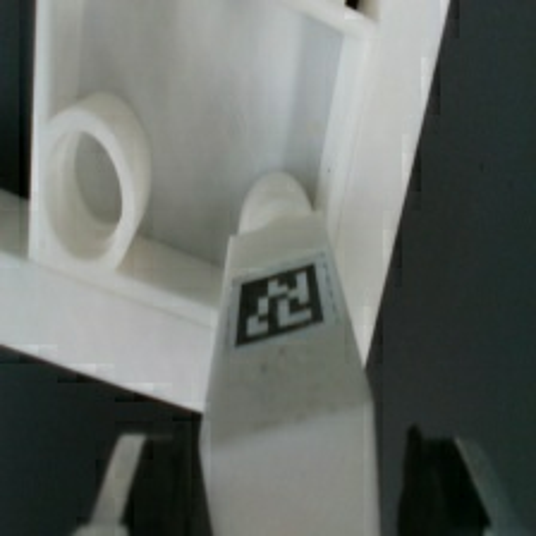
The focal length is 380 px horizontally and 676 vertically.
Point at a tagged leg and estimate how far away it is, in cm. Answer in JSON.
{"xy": [288, 360], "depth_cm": 7.7}
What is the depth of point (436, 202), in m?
0.163
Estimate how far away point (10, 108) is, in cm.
14.5
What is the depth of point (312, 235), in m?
0.112
